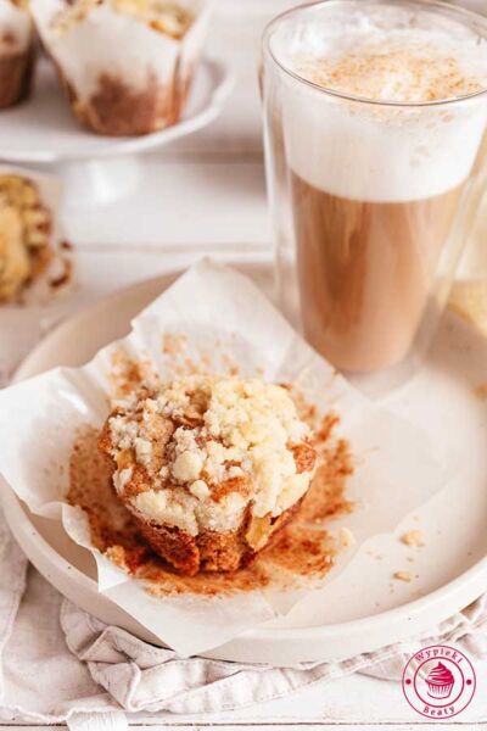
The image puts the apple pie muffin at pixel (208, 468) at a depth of 502 mm.
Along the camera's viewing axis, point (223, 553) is 514 mm out.
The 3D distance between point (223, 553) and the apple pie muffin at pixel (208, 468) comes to 33 mm.
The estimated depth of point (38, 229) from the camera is 668 mm.
